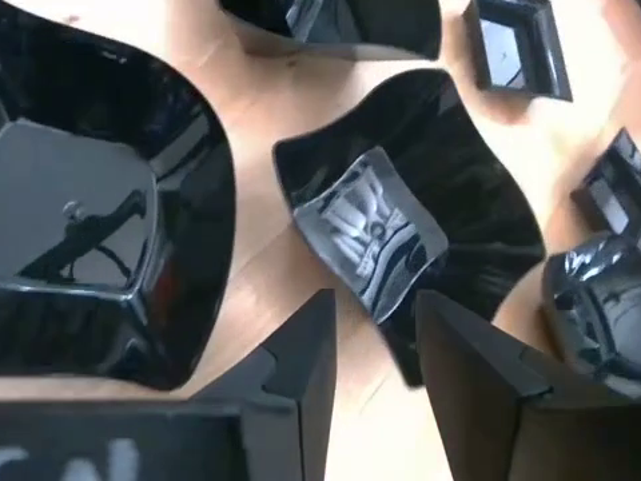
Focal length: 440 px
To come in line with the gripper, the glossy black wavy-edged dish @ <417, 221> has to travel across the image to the left.
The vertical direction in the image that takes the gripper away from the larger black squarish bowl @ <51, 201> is down.
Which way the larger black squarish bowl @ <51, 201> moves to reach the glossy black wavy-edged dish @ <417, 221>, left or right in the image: right.
